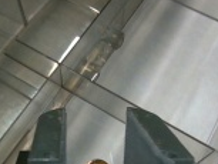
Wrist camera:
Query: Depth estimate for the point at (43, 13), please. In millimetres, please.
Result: 203 mm
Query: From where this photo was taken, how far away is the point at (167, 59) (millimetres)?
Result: 191 mm
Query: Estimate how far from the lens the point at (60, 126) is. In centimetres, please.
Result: 9 cm
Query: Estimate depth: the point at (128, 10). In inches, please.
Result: 8 in
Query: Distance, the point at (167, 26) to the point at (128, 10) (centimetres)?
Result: 3 cm
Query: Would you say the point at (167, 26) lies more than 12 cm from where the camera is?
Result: yep
